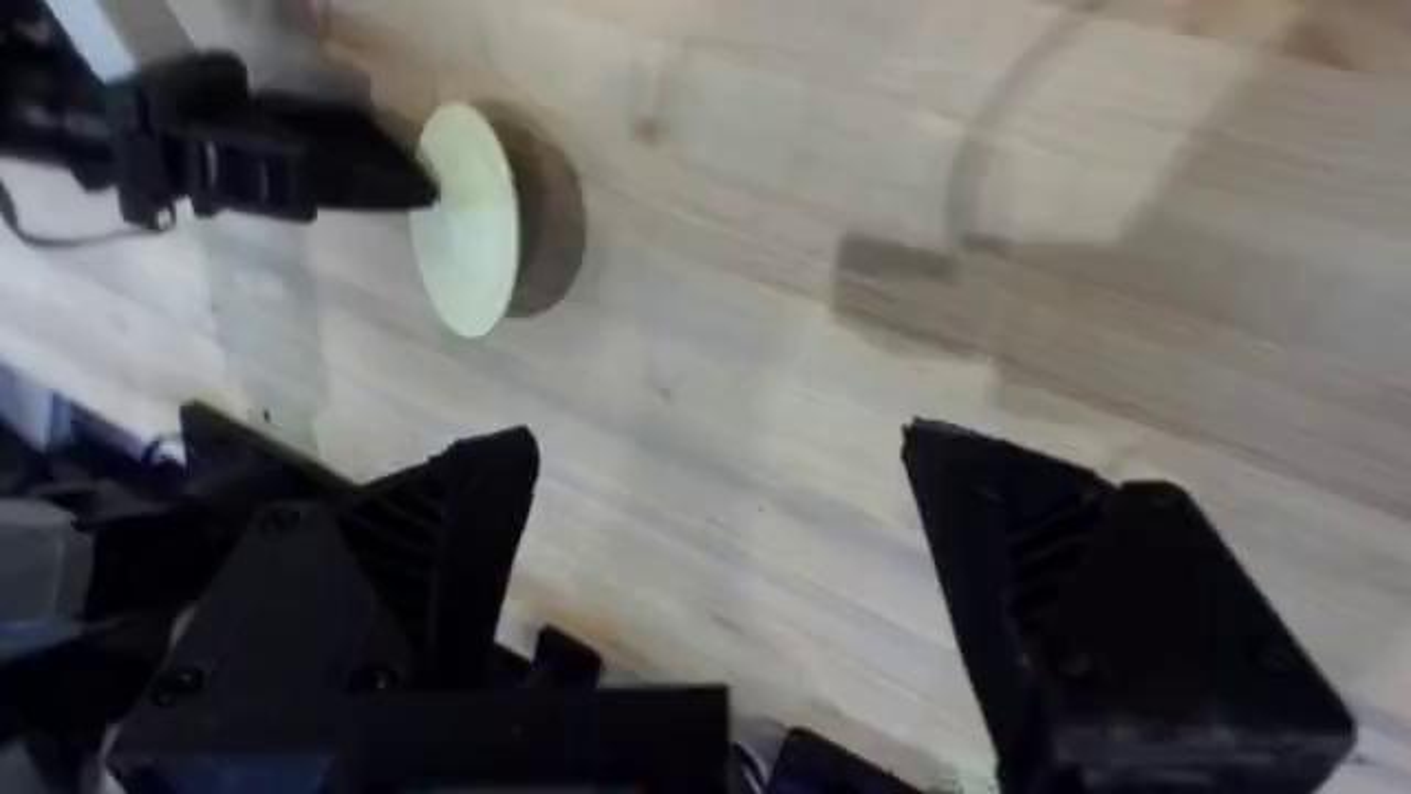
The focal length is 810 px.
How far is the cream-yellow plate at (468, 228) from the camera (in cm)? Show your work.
Physical span: about 11.4 cm
Edge pixels: (465, 104), (465, 334)
Apparent span = 334 - 104 = 230 px
Depth = focal length * physical span / apparent span = 810 * 11.4 / 230 = 40.1 cm
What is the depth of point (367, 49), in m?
0.42
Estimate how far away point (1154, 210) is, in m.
0.29
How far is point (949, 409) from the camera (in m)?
0.35
